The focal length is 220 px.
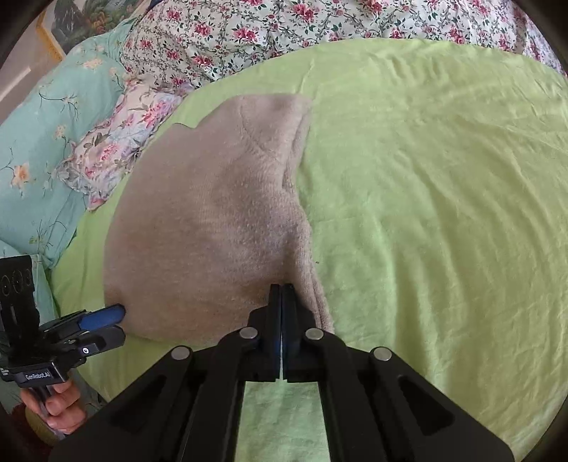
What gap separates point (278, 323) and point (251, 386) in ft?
0.22

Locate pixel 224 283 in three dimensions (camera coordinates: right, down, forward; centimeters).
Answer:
(-3.4, 2.9, 12.8)

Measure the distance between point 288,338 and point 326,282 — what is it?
6.4 cm

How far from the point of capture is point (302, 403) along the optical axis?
0.10m

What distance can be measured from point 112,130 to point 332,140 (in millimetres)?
612

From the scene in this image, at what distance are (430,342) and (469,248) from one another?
0.06 metres

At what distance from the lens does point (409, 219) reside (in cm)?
13.2

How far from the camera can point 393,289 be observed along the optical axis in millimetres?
115

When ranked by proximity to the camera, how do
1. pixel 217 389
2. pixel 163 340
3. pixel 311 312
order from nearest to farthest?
pixel 217 389 < pixel 311 312 < pixel 163 340

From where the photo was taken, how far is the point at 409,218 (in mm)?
133

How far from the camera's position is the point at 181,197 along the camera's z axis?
153mm

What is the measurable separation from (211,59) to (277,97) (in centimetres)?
39.9

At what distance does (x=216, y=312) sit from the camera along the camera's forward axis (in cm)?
12.7

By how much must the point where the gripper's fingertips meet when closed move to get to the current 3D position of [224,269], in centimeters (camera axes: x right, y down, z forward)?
(-3.6, -1.6, 0.0)

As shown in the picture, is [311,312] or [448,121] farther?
[448,121]

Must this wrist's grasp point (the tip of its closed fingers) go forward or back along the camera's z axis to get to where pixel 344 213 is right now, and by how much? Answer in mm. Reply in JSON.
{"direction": "forward", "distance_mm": 27}

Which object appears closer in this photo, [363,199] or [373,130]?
[363,199]

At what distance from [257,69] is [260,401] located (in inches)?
20.98

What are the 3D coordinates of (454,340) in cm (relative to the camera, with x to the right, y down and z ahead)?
(9.4, 5.7, 8.0)

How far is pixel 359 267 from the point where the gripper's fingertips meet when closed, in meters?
0.05

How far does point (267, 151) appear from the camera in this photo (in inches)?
5.64

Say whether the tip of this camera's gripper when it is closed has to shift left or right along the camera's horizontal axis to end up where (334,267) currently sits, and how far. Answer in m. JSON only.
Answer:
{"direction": "right", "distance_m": 0.033}

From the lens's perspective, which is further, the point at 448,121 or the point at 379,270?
the point at 448,121

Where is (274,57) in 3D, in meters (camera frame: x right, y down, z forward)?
(-0.016, -0.416, 0.388)

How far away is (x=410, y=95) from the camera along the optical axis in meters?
0.20

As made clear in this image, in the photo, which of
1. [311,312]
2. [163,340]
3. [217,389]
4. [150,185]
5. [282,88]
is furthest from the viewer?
[282,88]

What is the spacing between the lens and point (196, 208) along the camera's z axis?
144 mm
